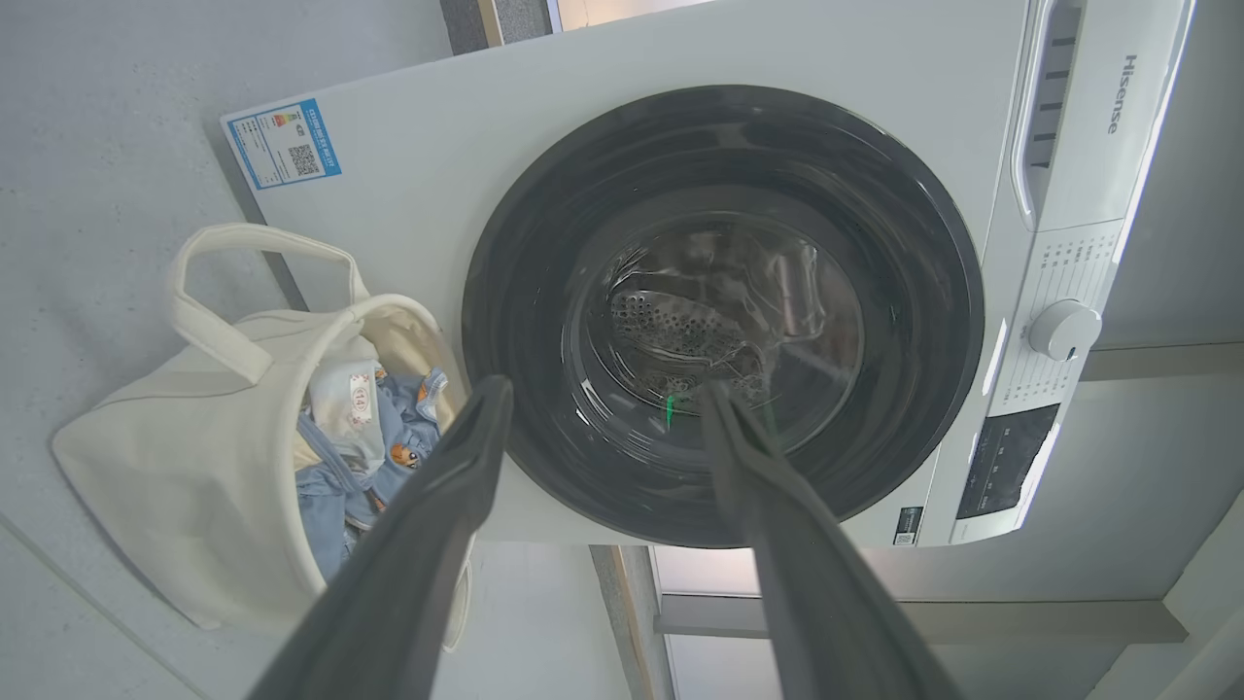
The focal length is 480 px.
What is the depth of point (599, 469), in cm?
56.1
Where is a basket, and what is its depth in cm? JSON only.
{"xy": [195, 467], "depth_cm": 31.0}
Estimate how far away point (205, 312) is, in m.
0.30
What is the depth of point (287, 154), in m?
0.46
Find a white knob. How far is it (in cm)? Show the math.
Location: (1064, 329)
Edge pixels: (1048, 357), (1081, 302)
Size in the image = sqrt((1081 - 1048)**2 + (357 - 302)**2) = 64 px
Physical size ~ 5.7 cm
Depth = focal length * physical size / size in the image = 480 * 5.7 / 64 = 42.8 cm
